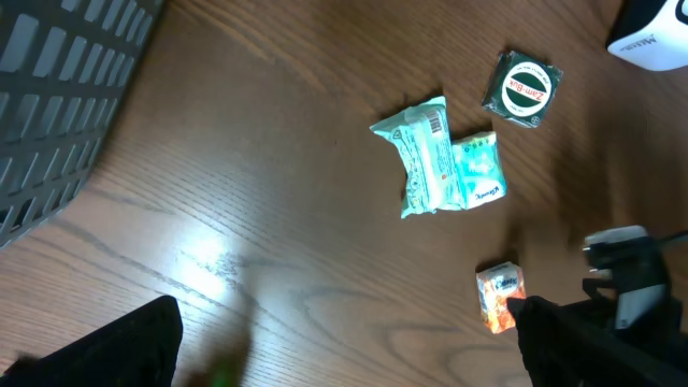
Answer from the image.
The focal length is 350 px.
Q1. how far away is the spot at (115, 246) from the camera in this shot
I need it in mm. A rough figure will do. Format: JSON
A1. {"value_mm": 349}

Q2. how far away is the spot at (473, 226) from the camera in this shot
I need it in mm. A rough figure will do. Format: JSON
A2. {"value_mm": 419}

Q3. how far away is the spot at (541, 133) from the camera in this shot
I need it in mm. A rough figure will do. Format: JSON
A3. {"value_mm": 412}

